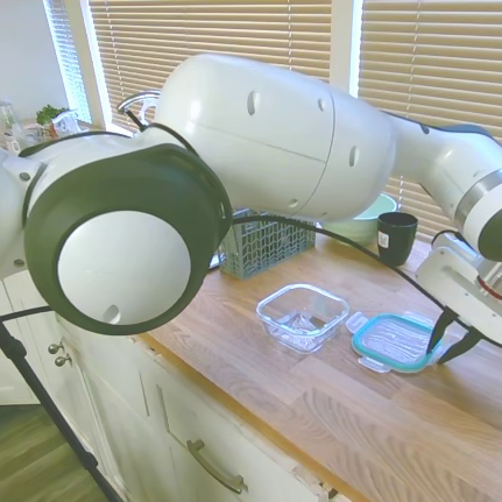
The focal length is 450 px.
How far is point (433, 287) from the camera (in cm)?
64.5
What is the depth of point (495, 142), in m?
0.507
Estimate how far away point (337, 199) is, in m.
0.343
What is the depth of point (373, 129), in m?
0.336
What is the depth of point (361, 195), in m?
0.349
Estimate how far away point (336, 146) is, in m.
0.318
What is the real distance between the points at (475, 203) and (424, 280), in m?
0.201
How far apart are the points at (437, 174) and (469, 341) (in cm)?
25.8
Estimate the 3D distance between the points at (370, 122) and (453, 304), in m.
0.370
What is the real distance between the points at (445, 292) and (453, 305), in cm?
2.1
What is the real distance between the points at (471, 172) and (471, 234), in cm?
6.6
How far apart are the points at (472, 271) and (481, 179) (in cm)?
16.6
